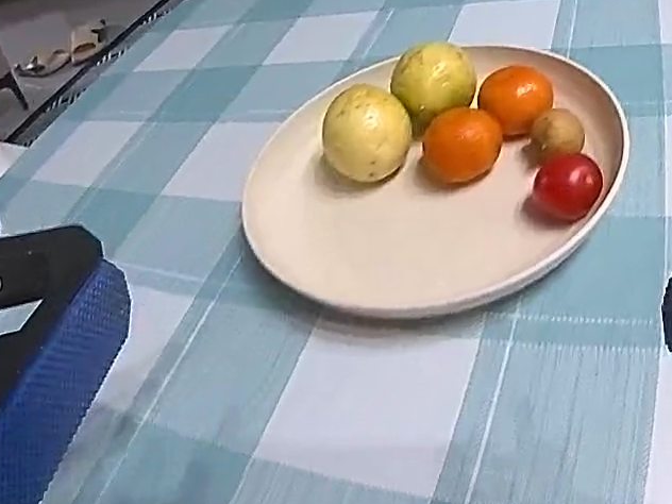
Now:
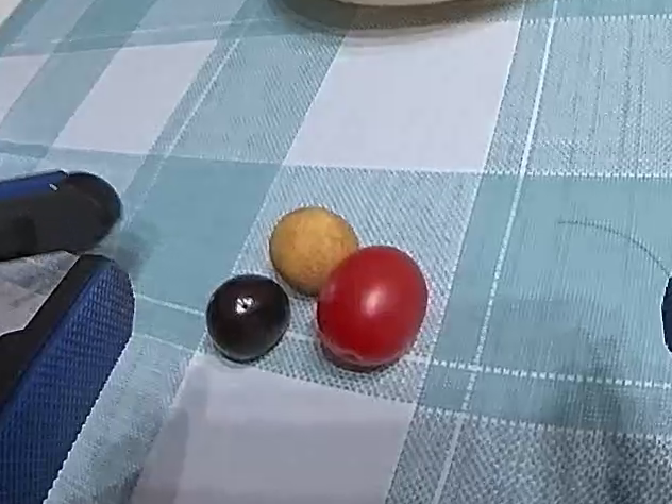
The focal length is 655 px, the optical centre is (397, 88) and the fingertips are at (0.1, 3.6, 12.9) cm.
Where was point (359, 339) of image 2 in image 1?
out of view
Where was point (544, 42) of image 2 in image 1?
[500, 365]
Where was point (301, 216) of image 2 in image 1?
out of view
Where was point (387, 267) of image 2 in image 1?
out of view
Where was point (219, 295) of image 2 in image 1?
out of view
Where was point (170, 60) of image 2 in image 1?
[148, 306]
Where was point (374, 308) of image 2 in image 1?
out of view
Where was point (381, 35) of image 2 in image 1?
[349, 332]
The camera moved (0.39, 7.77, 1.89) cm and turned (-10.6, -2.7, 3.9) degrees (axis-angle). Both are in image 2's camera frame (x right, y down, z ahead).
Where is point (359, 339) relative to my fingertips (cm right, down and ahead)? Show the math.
In image 1: out of view, so can't triangulate
Estimated depth: about 15.2 cm
Right of the camera: about -0.9 cm
Down from the camera: about 6.2 cm
From the fingertips = (right, down, depth) - fingertips = (-0.9, 6.2, 15.2) - (0.1, 3.6, 12.9) = (-1.0, 2.6, 2.3) cm
If I closed now, would that point be between the fingertips? no
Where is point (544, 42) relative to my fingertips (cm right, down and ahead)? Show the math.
In image 1: (500, 365)
Lens distortion: too large to triangulate
Estimated depth: about 23.4 cm
Right of the camera: about 5.4 cm
Down from the camera: about -1.7 cm
From the fingertips = (right, down, depth) - fingertips = (5.4, -1.7, 23.4) - (0.1, 3.6, 12.9) = (5.3, -5.3, 10.5) cm
If I closed now, would that point be between the fingertips? no
